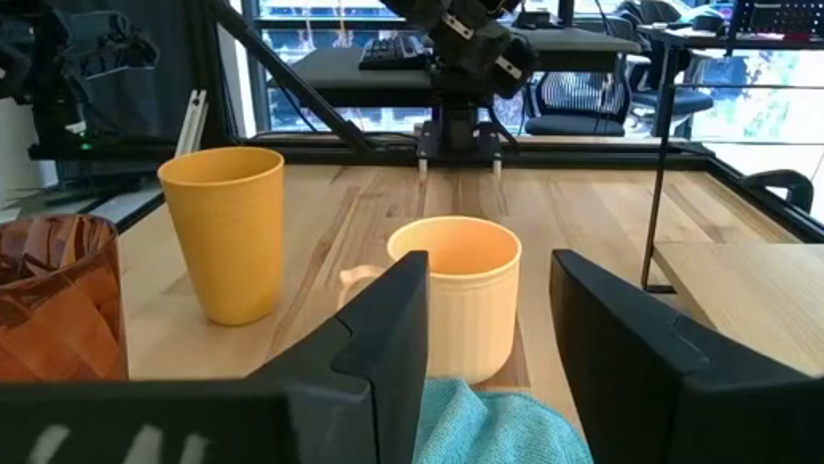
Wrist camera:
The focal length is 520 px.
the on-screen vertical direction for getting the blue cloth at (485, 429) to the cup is up
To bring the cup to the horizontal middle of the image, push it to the right.
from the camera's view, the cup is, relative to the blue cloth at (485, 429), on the left.
